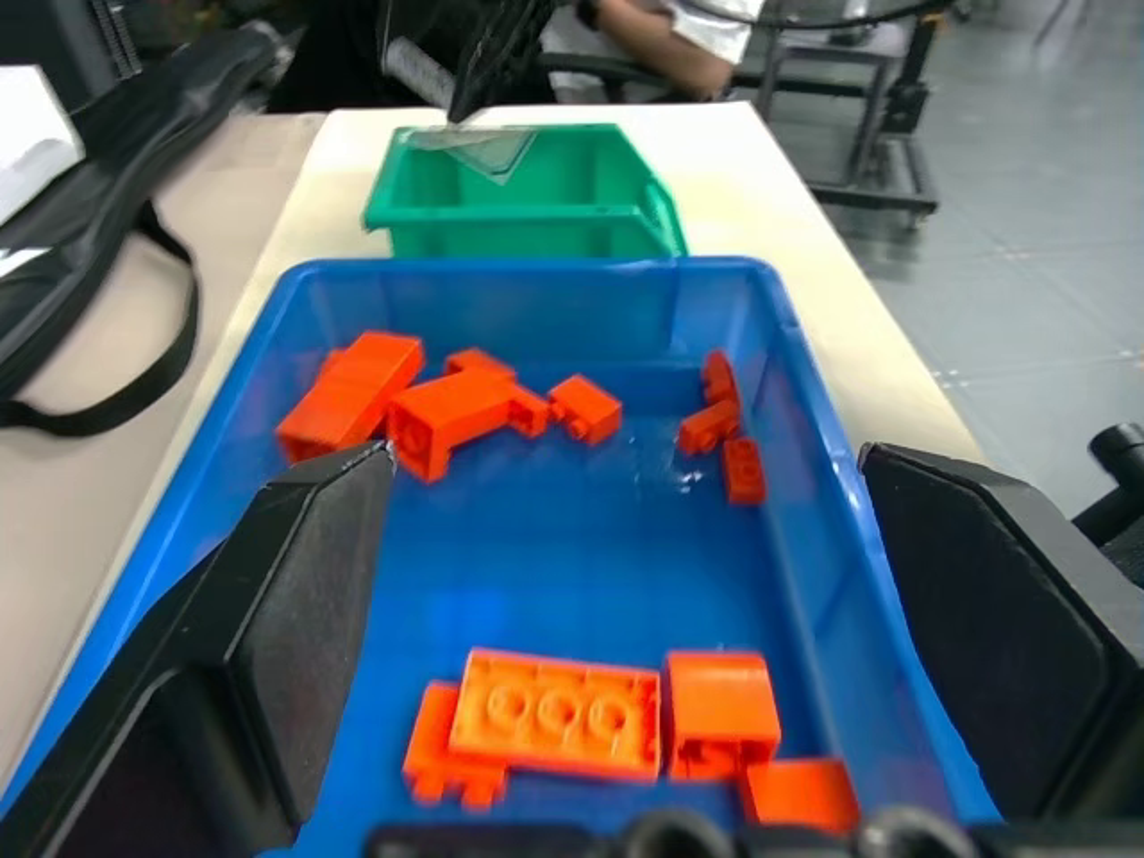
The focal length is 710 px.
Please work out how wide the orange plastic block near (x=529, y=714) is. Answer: 30 millimeters
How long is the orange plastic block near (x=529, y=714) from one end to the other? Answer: 58 millimeters
